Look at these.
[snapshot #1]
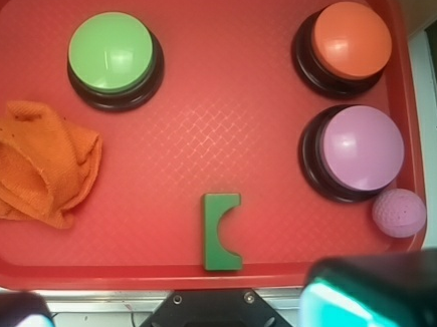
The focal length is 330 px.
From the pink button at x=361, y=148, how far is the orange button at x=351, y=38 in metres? Approx. 0.098 m.
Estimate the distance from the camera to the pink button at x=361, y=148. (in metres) Approx. 0.278 m.
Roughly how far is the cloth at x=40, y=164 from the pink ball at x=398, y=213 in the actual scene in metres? Approx. 0.298 m.
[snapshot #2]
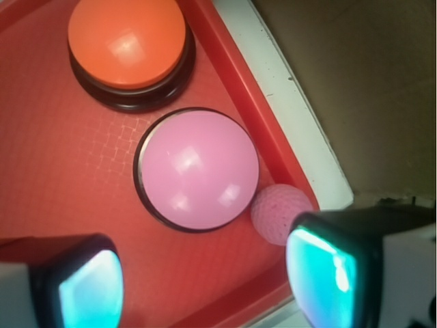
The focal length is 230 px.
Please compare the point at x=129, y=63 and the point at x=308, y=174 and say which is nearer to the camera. The point at x=129, y=63.
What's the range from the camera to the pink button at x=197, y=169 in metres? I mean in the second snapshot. Approx. 0.130 m.
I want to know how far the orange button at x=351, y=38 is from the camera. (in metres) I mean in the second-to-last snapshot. Approx. 0.301 m.
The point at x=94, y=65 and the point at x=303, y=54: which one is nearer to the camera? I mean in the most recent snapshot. The point at x=94, y=65.
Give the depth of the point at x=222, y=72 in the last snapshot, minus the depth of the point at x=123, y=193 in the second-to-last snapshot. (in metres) -0.125 m.
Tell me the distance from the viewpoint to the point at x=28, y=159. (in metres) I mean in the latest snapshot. Approx. 0.151 m.
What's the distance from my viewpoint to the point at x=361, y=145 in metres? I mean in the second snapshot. Approx. 0.159 m.
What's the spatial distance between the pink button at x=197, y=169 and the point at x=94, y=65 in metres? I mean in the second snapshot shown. Approx. 0.088 m.
